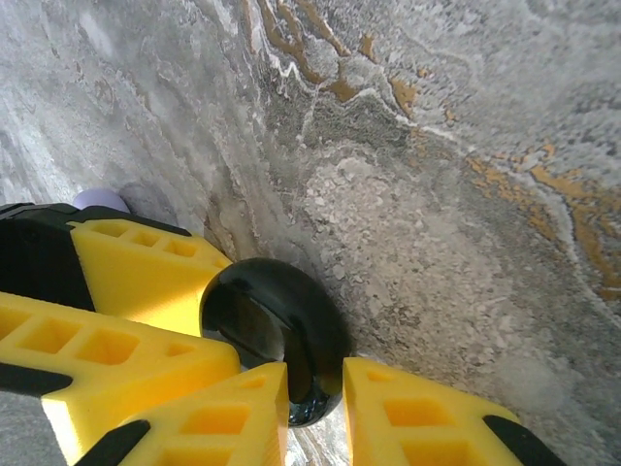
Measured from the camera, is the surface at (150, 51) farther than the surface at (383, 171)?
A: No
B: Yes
B: Yes
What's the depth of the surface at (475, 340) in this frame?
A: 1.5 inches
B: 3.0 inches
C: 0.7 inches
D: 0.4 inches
B: 3.0 inches
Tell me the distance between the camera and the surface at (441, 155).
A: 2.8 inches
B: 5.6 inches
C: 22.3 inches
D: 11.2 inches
A: 2.8 inches
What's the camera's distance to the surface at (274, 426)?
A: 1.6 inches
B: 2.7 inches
B: 2.7 inches
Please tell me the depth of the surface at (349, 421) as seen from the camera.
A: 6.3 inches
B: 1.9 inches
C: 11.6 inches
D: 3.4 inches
D: 3.4 inches
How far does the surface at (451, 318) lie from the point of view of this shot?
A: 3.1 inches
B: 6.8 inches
A: 3.1 inches
